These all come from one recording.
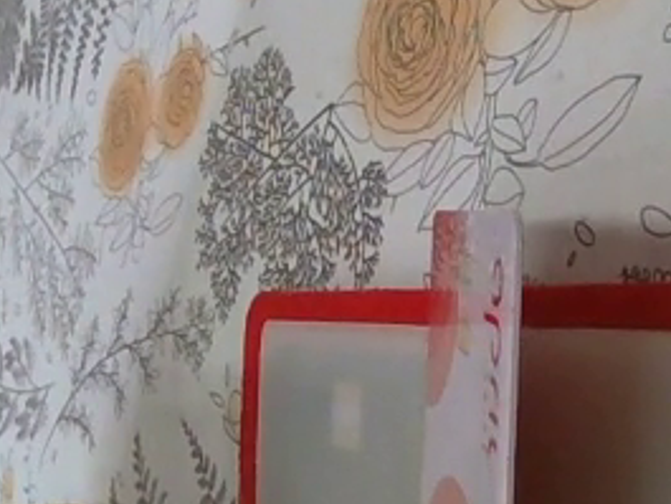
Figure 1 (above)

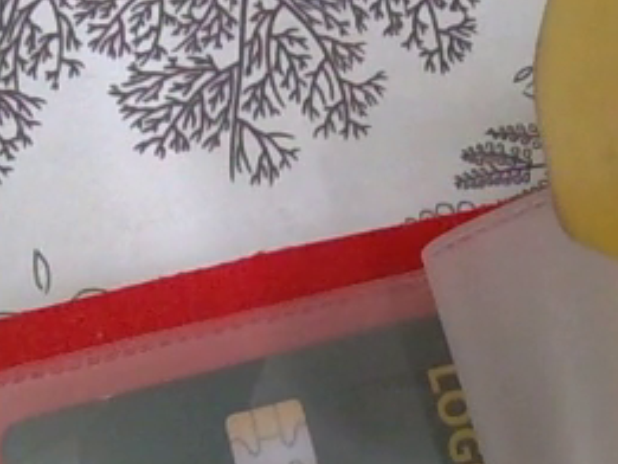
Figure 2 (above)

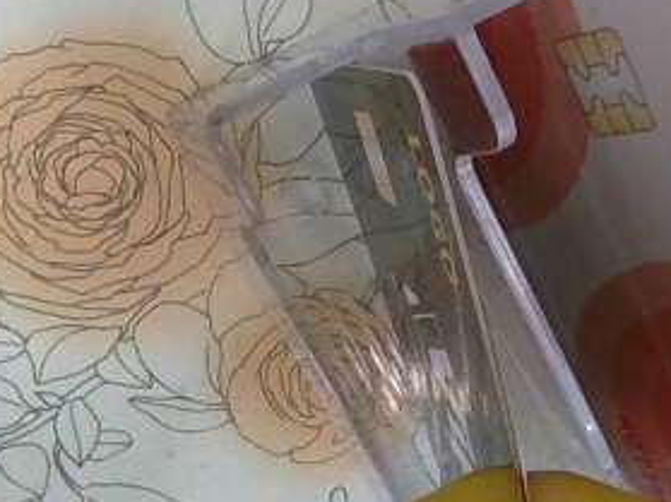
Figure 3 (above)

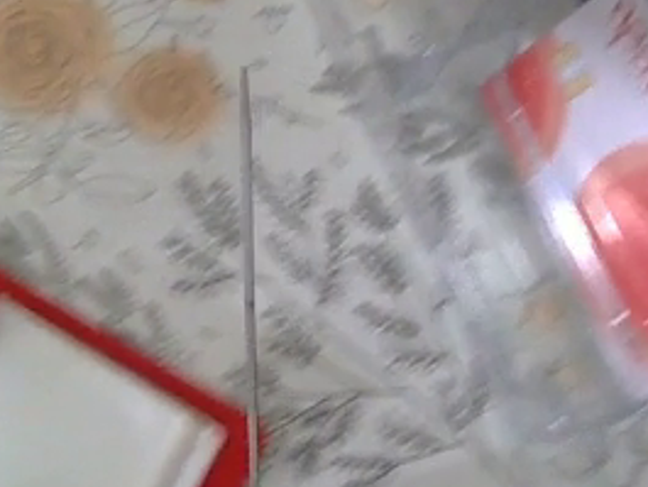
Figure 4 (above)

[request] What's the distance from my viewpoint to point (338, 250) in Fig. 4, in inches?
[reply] 10.4 inches
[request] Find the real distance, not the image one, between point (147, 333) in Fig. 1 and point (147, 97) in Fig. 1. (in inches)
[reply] 2.7 inches
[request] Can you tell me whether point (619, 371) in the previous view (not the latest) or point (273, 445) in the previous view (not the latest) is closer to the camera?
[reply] point (619, 371) in the previous view (not the latest)
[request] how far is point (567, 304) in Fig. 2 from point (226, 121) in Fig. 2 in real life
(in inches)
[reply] 1.8 inches
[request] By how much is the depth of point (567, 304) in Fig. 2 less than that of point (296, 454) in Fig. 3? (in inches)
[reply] 1.8 inches
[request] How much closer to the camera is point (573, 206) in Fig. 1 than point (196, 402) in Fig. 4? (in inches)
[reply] 4.8 inches
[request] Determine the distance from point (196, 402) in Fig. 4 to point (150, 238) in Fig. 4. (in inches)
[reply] 1.8 inches
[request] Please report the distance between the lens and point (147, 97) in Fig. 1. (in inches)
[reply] 11.3 inches
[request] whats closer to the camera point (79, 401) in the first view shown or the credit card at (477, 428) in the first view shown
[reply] the credit card at (477, 428) in the first view shown
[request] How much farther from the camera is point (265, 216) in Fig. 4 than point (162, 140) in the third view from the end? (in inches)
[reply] 6.0 inches
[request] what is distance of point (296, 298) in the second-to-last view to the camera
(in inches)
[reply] 5.6 inches
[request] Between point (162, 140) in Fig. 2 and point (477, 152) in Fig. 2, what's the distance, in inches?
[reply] 1.5 inches
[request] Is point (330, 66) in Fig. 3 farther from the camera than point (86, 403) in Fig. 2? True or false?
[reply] true
